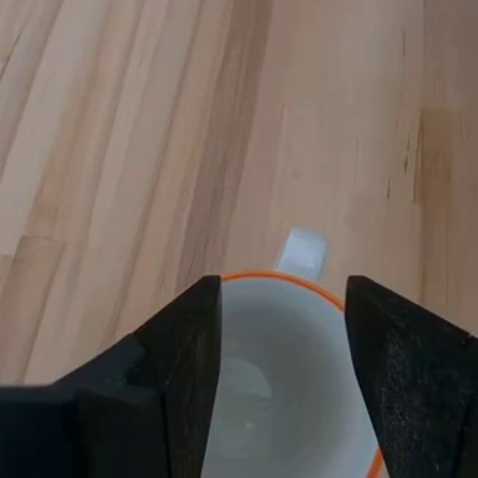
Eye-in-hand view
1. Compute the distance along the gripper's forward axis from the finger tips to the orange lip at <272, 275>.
Around 5.2 cm forward.
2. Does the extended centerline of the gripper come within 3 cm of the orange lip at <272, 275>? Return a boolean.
True
